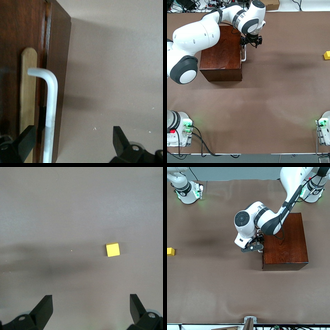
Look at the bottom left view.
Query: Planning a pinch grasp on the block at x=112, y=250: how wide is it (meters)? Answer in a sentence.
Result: To fit around the block at x=112, y=250, the fingers should spread 0.053 metres.
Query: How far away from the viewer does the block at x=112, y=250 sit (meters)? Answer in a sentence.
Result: The camera's distance to the block at x=112, y=250 comes out to 0.539 metres.
